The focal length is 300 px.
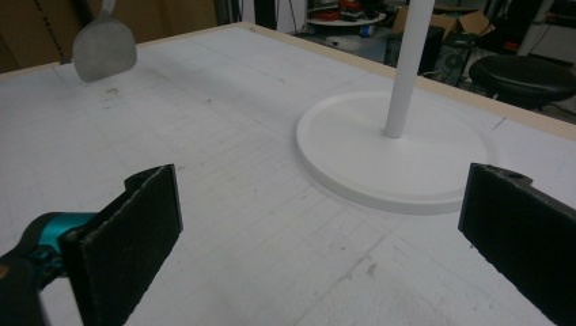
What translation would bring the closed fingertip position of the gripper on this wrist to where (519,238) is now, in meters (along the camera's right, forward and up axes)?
(0.049, -0.039, -0.012)

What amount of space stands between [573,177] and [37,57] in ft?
5.465

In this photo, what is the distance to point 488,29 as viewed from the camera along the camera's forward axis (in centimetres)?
217.4

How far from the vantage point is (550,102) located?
90.9cm

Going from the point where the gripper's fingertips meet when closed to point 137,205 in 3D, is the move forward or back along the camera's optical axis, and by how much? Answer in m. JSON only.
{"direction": "back", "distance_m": 0.044}

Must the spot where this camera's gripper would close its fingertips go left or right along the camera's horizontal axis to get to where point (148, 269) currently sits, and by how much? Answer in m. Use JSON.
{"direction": "left", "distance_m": 0.043}

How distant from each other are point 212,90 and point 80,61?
20.0cm

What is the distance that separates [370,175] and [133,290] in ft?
0.750

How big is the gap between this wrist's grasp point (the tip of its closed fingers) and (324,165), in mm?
167

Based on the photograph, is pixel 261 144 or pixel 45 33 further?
pixel 45 33

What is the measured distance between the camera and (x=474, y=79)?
1038 millimetres

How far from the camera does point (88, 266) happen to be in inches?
2.11

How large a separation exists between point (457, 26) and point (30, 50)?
2486mm

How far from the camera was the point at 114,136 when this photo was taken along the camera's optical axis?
0.342m

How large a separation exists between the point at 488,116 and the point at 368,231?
0.257 metres

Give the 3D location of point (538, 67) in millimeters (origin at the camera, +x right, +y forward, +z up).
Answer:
(861, 1006, 327)

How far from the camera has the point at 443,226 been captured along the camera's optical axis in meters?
0.234

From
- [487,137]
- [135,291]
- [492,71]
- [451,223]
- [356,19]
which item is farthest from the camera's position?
[356,19]

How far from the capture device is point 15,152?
0.319m

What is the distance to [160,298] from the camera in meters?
0.192

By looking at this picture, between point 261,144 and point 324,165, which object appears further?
point 261,144

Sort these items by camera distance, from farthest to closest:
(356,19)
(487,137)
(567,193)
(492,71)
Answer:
(356,19), (492,71), (487,137), (567,193)

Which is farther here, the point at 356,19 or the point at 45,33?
the point at 356,19

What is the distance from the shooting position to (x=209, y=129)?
1.146ft

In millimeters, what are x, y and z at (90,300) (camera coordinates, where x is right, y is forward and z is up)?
(-37, 54, -26)

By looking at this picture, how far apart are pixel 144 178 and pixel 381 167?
0.234 metres

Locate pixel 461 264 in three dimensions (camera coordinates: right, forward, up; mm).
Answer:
(123, 208, -72)
